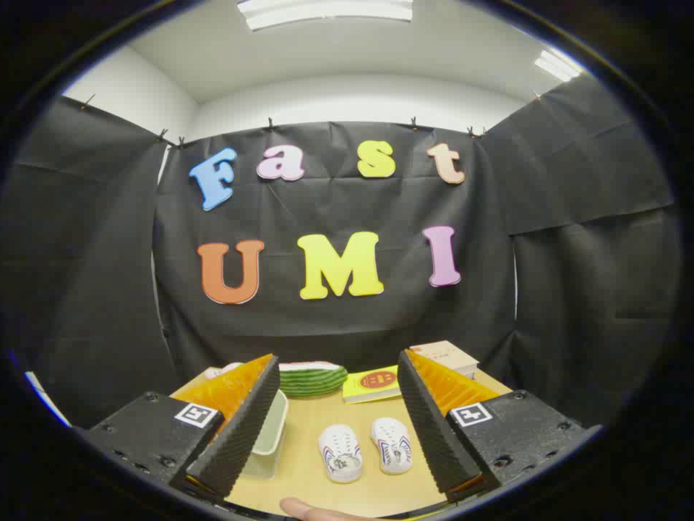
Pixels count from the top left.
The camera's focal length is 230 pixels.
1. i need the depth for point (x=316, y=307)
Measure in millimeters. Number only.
974
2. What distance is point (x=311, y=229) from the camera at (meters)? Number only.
1.018
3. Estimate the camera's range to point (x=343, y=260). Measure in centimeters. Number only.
101.3
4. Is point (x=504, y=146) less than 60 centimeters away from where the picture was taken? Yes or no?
no
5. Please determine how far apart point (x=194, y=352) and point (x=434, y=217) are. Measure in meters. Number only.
1.412
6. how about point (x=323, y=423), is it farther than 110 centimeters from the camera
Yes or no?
no
